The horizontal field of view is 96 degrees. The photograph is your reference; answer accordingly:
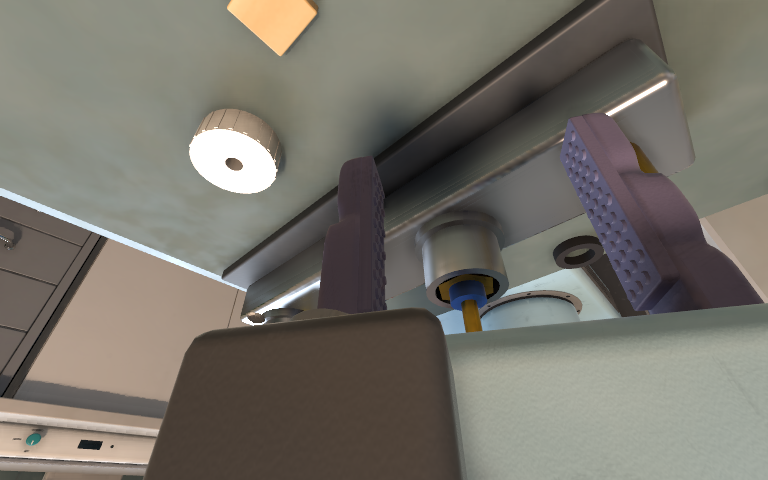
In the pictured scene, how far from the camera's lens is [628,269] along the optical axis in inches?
3.16

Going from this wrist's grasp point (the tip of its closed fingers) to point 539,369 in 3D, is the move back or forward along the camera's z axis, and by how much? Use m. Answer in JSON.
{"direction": "back", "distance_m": 0.066}

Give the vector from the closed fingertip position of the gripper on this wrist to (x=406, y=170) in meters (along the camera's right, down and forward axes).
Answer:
(0.014, -0.018, 0.086)

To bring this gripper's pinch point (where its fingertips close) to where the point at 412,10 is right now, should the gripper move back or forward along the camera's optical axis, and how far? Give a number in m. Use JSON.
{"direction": "forward", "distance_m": 0.029}

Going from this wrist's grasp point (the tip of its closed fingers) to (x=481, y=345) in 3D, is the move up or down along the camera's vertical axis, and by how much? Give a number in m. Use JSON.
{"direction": "down", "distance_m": 0.040}

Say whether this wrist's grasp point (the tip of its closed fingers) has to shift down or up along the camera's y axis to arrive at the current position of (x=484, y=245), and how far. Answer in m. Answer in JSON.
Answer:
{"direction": "down", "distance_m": 0.026}

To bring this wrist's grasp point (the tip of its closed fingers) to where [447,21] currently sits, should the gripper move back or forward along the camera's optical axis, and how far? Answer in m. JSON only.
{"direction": "forward", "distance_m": 0.033}

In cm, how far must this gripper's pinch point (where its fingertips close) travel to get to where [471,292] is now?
8.3

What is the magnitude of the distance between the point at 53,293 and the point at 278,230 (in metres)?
1.083

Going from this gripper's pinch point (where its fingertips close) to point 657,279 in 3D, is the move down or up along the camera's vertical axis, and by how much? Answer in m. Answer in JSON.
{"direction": "down", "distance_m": 0.031}

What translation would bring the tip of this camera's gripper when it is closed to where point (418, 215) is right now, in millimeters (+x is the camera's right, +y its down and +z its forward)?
(20, 10, 69)

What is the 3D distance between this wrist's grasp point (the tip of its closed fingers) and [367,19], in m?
0.079

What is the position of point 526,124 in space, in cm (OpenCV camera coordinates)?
(6.7, -5.4, 16.1)

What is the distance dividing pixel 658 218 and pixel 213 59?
18.1 centimetres

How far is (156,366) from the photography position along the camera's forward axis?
1.049 metres

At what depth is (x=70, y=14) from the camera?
145 mm

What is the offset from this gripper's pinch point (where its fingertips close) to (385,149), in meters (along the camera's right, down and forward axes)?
(0.002, -0.030, 0.084)

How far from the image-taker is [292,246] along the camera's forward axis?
25.9 centimetres

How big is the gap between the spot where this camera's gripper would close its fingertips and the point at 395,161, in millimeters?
84

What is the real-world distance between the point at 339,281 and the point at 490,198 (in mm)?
114
